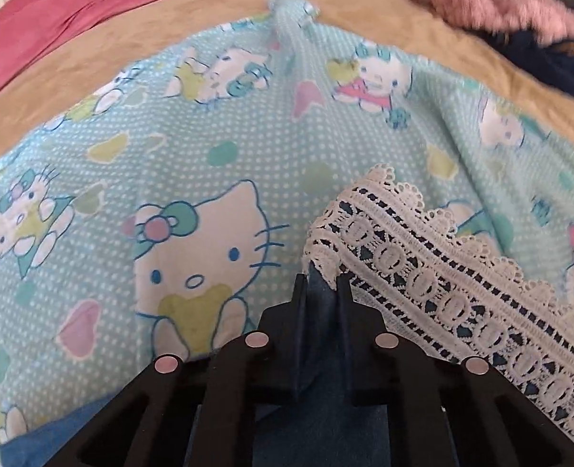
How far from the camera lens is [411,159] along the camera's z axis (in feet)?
0.601

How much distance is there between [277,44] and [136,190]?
0.649 ft

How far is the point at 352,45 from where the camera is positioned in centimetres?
25.6

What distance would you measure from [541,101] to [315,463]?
1.454ft

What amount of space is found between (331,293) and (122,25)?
0.551 m

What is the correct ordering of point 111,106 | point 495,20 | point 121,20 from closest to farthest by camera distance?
point 111,106 → point 495,20 → point 121,20

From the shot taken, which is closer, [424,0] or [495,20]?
[495,20]

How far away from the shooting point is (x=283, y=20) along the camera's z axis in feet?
0.843

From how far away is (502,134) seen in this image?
20.5cm

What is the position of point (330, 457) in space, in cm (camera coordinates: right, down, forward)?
(1.4, 8.9, 9.0)

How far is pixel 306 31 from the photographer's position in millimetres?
255

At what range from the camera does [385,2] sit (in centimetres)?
40.1

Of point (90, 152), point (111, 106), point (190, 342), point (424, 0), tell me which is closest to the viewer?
point (190, 342)

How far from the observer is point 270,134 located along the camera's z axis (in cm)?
19.3

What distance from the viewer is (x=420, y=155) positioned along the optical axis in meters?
0.183

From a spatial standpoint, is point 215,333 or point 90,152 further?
point 90,152

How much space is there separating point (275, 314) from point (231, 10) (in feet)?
1.484

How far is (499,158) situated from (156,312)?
0.263 m

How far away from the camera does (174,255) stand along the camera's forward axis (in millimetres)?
151

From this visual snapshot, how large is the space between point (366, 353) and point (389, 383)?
0.012 metres

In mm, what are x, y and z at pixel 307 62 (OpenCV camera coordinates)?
(15, -146, 219)

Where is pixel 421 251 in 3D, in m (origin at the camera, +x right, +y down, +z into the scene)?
(0.057, 0.008, 0.115)

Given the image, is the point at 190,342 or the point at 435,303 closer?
the point at 435,303
